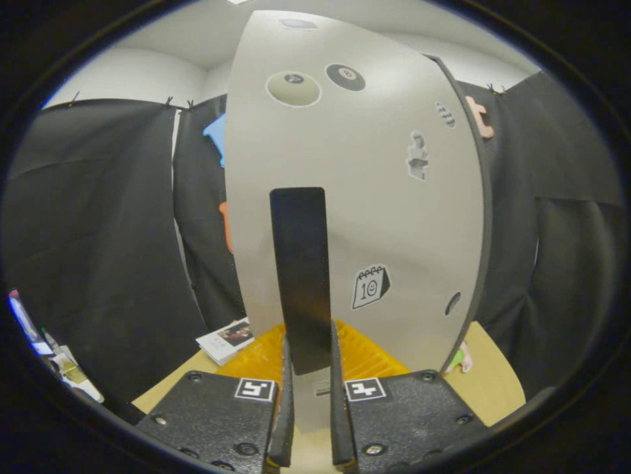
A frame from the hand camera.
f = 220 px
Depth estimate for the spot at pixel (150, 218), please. 752 millimeters
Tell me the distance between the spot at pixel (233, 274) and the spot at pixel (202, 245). 206 millimeters
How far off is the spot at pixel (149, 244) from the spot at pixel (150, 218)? 131 millimeters
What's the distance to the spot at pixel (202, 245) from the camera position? 844 millimeters
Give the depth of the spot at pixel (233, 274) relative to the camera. 844 millimeters
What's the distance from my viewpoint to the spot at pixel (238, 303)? 864 millimeters
